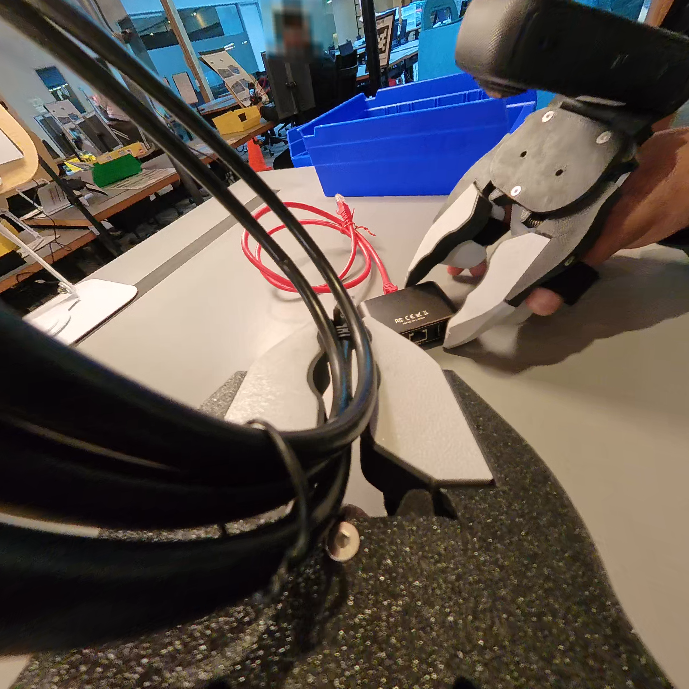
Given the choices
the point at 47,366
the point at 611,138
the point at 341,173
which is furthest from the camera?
the point at 341,173

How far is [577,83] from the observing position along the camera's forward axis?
122 mm

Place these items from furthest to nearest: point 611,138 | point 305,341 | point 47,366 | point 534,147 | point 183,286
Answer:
point 183,286
point 534,147
point 611,138
point 305,341
point 47,366

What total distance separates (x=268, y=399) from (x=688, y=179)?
0.246 metres

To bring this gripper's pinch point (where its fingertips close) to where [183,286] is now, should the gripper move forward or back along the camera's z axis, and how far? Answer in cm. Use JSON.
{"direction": "forward", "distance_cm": 24.9}

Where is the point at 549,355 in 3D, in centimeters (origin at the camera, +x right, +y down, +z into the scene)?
(14.2, 0.8, 20.0)

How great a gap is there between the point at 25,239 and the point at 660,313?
2.124m

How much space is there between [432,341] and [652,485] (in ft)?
0.457

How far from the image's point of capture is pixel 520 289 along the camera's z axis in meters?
0.172

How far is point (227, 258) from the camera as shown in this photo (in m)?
0.421

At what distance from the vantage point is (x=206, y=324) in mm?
317

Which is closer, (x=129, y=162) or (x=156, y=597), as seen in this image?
(x=156, y=597)

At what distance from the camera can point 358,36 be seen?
488.1 cm

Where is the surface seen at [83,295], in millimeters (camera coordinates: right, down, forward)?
(-391, -74, 433)

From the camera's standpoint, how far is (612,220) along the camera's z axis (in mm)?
167

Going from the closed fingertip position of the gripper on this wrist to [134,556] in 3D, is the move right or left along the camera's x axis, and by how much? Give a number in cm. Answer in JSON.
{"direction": "left", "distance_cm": 2.9}

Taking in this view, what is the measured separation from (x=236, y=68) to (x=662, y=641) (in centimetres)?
338.8

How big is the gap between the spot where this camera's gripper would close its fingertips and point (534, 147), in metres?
0.160

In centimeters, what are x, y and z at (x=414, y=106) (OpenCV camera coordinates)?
(12.2, -41.5, 50.4)

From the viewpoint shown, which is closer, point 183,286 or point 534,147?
point 534,147

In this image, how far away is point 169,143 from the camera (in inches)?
3.46

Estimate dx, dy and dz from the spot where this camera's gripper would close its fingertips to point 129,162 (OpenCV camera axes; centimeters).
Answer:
(-130.7, -109.9, 161.4)

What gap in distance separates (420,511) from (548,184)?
19.2cm

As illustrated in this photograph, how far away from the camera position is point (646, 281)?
22.6 cm

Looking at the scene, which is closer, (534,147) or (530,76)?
(530,76)

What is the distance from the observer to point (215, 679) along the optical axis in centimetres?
3.7

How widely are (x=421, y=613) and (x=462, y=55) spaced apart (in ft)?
0.622
